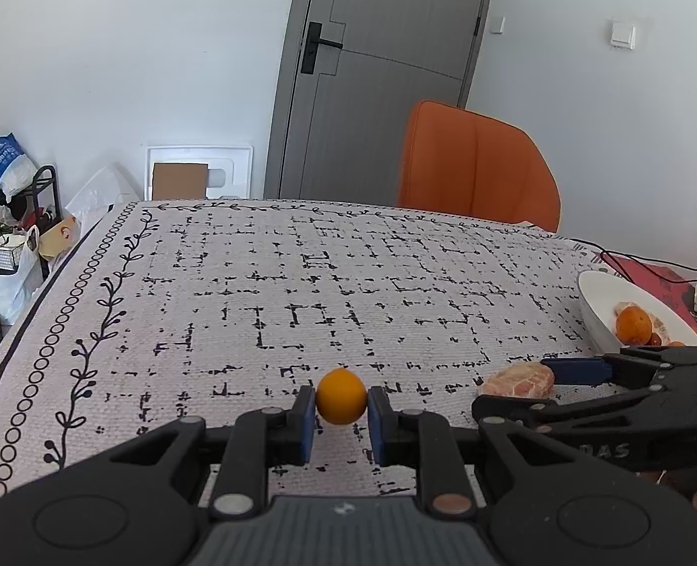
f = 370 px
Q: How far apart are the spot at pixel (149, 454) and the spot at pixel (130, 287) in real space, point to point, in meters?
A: 0.209 meters.
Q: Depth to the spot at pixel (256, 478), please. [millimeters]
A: 65 millimeters.
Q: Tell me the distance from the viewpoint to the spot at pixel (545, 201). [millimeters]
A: 816 millimeters.
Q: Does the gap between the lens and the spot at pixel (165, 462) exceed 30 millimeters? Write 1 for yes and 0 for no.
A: 1
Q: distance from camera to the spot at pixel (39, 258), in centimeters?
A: 112.3 centimeters.
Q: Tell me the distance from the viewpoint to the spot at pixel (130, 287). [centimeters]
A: 24.5 centimeters.
